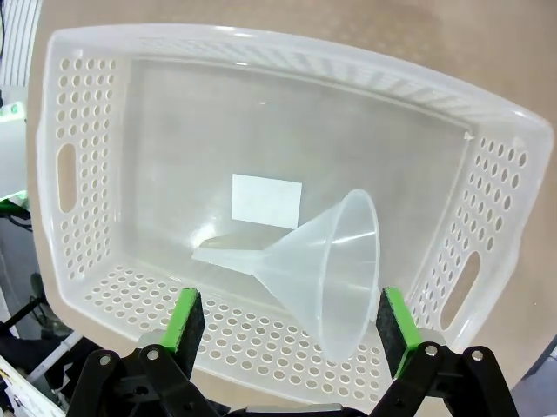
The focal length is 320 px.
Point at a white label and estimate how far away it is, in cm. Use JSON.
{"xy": [262, 200], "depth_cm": 22.8}
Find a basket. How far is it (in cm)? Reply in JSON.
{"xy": [159, 110], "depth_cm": 22.1}
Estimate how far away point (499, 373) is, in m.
0.072
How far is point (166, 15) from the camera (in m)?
0.193
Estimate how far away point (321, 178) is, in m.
0.213
